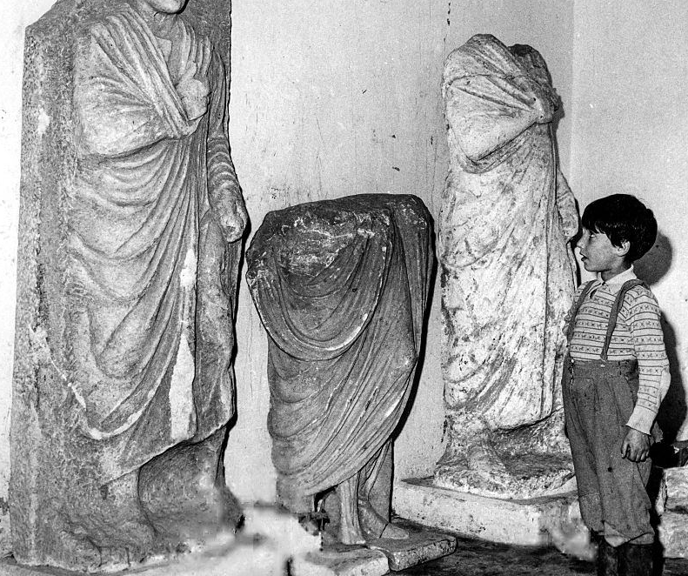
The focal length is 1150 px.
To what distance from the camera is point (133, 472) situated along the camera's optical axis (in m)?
4.00

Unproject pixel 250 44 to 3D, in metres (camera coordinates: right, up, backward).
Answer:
(-0.39, 1.03, -4.88)

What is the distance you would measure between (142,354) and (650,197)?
3449mm

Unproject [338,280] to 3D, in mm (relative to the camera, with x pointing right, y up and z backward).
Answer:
(-20, 29, -4431)

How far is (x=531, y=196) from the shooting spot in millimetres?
5221

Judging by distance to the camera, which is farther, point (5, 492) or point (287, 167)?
point (287, 167)

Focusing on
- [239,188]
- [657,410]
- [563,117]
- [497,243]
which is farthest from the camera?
[563,117]

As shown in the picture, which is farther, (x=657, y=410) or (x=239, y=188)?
(x=239, y=188)

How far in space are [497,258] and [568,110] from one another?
5.78ft

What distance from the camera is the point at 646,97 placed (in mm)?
6334

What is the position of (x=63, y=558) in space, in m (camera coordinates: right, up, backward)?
(-0.94, -0.90, -3.88)

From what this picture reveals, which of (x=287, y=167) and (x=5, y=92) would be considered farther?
(x=287, y=167)

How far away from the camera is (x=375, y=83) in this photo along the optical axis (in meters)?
5.47

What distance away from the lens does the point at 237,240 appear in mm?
4324

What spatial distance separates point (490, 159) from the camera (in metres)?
5.17

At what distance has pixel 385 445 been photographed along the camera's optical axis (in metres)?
4.69

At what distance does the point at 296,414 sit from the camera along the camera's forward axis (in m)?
4.51

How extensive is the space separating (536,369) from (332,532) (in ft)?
4.13

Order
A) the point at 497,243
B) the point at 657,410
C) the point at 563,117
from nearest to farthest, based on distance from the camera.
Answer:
1. the point at 657,410
2. the point at 497,243
3. the point at 563,117

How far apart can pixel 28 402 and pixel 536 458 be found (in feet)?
8.00

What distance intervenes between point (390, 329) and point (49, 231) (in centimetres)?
140

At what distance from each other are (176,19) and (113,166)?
65 centimetres

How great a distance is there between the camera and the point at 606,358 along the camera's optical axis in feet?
12.1
